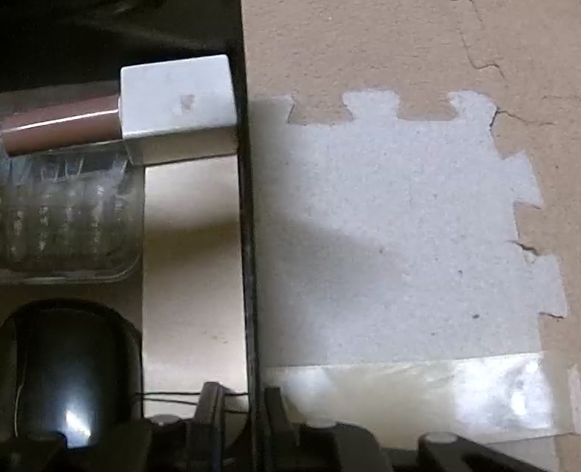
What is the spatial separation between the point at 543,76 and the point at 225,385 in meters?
0.208

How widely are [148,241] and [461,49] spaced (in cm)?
17.2

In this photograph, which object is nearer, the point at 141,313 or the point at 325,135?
the point at 141,313

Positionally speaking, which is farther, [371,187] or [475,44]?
[475,44]

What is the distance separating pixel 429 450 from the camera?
3.35 inches

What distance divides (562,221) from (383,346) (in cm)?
9.8

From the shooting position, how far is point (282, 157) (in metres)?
0.220

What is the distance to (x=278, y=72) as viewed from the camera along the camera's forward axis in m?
0.237

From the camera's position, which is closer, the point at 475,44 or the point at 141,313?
the point at 141,313

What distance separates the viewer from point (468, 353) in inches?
7.62

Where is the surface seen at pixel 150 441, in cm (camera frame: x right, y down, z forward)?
(-2.2, 3.3, 8.3)

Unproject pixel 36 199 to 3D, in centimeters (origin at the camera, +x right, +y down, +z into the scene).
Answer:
(-9.4, -1.4, 19.1)

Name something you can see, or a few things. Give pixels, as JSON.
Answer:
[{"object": "clear case", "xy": [53, 222]}]

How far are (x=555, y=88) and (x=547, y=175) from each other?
0.053 m

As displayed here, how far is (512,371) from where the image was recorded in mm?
191

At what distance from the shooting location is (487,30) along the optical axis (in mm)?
256

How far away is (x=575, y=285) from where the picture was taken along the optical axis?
0.676 ft

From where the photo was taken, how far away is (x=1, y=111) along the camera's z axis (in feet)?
0.670
